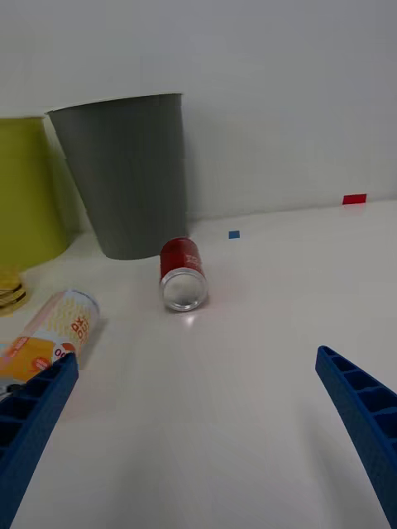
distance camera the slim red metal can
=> 340 millimetres.
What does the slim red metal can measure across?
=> 47 millimetres.
